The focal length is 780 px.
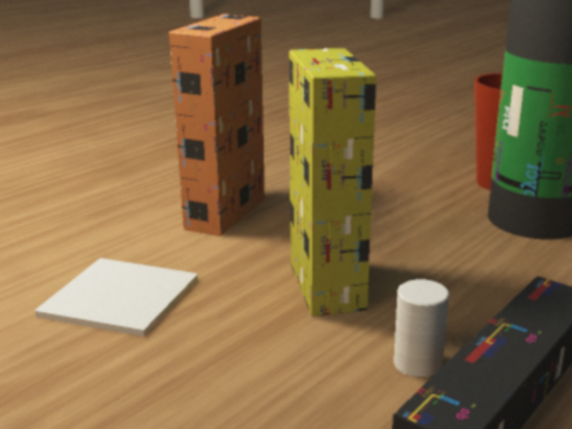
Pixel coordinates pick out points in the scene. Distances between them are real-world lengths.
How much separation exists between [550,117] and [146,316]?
35.5 cm

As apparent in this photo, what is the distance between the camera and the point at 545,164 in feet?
2.100

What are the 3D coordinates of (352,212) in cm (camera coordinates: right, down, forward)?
(4.5, -0.1, 52.8)

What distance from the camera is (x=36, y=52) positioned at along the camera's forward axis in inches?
52.28

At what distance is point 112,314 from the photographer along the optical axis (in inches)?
21.83

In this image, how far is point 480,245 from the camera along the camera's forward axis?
658 mm

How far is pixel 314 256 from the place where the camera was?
21.12 inches

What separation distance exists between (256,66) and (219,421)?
0.345 metres

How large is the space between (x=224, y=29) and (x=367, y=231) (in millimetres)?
215

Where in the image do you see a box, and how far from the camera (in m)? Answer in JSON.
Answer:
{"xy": [332, 178], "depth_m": 0.515}

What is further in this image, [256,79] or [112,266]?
[256,79]

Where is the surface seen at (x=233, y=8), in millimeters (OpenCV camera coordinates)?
(-115, -453, 1747)

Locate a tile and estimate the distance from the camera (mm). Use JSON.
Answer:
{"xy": [118, 297], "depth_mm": 575}

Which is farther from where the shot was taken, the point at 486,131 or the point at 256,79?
the point at 486,131

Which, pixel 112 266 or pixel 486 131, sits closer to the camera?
pixel 112 266

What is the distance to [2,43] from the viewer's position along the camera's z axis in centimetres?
139.4

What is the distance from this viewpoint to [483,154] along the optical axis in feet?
2.501

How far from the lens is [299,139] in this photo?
548mm

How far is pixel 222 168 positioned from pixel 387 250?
0.508ft
